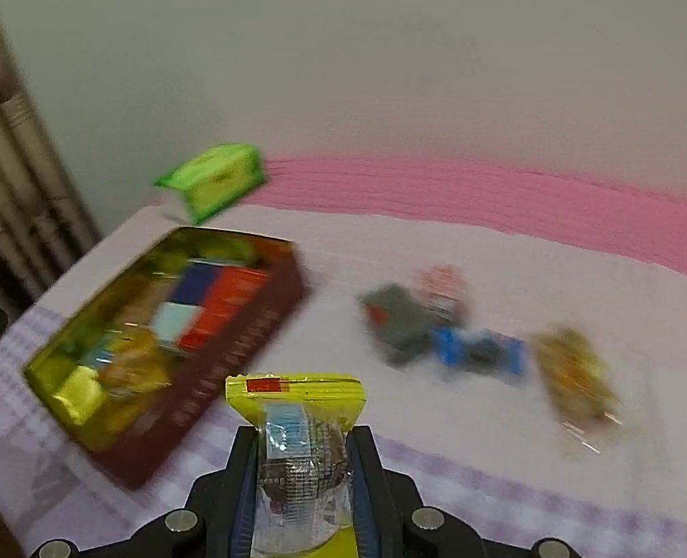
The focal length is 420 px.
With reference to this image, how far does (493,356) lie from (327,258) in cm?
19.9

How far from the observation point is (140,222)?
601 millimetres

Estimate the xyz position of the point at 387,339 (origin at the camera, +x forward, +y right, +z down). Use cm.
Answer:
(28.2, 3.0, 4.0)

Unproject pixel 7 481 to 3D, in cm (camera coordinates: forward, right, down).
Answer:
(25.5, -29.8, 17.1)

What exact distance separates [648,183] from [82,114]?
1.060 meters

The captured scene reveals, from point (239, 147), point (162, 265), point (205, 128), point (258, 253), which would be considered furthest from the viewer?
point (205, 128)

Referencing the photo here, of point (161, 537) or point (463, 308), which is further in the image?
point (463, 308)

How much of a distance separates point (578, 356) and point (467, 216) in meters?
0.216

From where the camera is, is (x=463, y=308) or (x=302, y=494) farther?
(x=463, y=308)

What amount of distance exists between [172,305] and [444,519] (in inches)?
13.25

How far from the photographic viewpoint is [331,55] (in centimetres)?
50.6

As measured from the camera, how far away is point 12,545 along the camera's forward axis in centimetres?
67.4

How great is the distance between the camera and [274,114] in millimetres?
607

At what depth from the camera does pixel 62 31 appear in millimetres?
638

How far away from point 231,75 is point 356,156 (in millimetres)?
233

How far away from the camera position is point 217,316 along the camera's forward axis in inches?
13.34

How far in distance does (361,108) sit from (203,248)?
11.19 inches

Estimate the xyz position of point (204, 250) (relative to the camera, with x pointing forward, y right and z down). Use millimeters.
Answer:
(434, -147, -33)

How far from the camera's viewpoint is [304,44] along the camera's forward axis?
50.9 centimetres

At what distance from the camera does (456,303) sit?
0.300 metres

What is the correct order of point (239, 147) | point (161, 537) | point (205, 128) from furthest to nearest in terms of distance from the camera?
point (205, 128)
point (239, 147)
point (161, 537)

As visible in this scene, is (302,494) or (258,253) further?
(258,253)

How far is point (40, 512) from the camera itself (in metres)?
0.228
